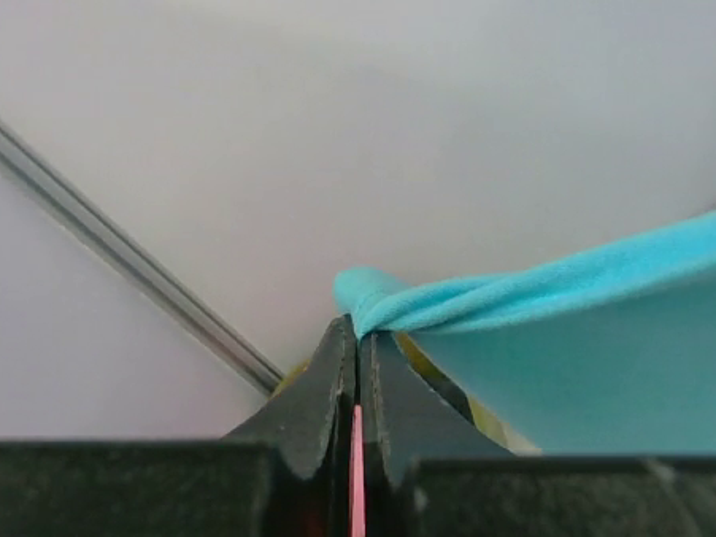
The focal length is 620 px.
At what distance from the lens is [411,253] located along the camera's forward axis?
2.636ft

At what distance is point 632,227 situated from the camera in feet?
2.72

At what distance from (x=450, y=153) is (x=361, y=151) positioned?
106mm

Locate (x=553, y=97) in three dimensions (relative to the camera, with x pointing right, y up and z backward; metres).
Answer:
(0.225, 0.197, -0.705)

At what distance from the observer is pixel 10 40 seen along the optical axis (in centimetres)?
59.2

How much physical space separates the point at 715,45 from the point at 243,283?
0.63 meters

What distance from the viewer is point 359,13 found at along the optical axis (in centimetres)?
62.4

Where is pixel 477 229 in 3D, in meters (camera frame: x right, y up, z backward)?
(0.153, 0.050, -0.796)

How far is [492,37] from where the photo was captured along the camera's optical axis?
0.66 metres

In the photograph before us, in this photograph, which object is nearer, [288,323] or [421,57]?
[421,57]

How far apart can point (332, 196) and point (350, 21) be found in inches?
7.96

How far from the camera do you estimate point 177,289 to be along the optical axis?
773mm

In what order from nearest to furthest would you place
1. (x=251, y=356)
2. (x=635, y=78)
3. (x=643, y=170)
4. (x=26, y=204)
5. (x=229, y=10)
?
(x=229, y=10) < (x=26, y=204) < (x=635, y=78) < (x=643, y=170) < (x=251, y=356)

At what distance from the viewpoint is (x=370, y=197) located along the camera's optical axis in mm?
748

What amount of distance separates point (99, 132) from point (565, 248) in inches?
23.37

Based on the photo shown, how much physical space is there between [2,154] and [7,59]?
96 millimetres

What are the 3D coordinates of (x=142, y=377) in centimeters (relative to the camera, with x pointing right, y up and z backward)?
(-22.9, -11.5, -66.5)

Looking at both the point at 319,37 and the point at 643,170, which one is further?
the point at 643,170

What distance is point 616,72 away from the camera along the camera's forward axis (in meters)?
0.70

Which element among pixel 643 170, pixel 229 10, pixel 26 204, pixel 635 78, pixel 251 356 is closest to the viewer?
pixel 229 10

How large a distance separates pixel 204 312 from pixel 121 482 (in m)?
0.79

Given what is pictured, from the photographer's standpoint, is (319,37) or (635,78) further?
(635,78)

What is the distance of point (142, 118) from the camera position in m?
0.66
